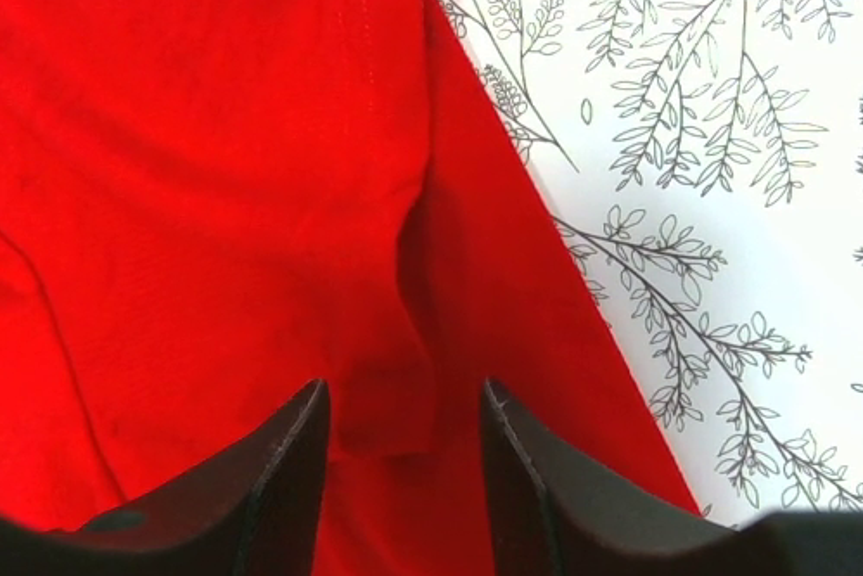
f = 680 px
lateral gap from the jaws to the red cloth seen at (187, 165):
5.6 cm to the left
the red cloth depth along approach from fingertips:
5.8 cm
